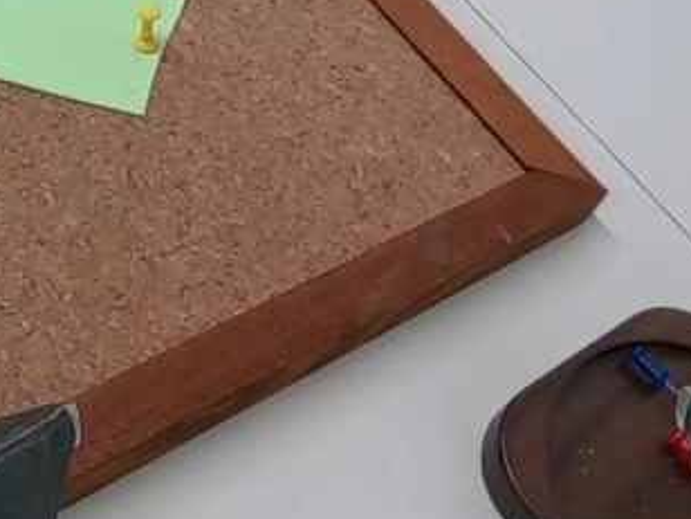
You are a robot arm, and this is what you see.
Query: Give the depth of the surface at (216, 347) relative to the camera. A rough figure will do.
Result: 0.21m.
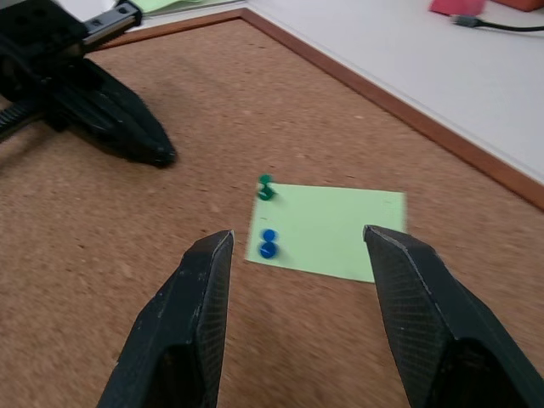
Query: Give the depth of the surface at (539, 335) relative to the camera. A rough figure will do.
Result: 0.13m.
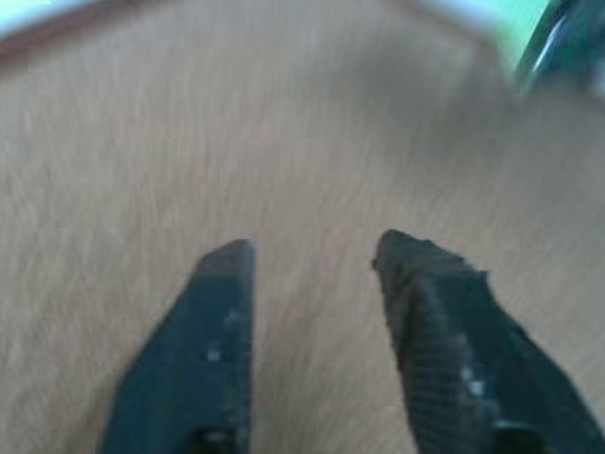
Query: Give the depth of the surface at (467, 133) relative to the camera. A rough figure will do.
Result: 0.25m.
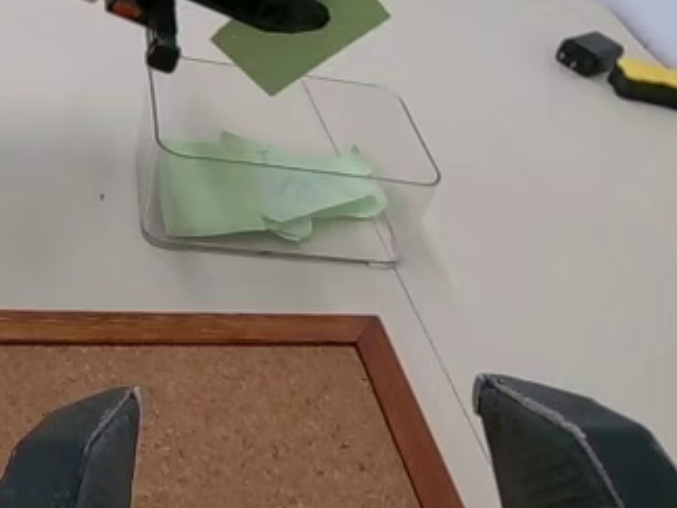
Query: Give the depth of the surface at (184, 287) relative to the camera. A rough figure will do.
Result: 0.39m.
